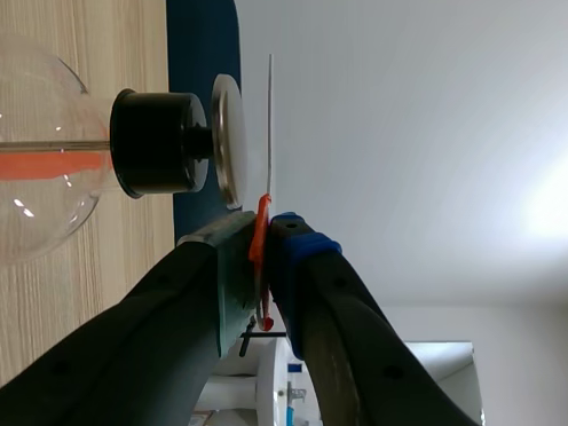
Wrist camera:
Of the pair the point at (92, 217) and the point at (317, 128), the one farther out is the point at (317, 128).
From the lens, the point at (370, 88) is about one hundred twenty-four centimetres away.
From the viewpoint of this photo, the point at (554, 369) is two hundred thirty-eight centimetres away.
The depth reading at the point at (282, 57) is one hundred seventeen centimetres.
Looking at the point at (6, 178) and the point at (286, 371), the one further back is the point at (286, 371).
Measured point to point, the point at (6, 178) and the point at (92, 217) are twenty-three centimetres apart.
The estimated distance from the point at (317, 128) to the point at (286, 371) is one hundred fifty-two centimetres.
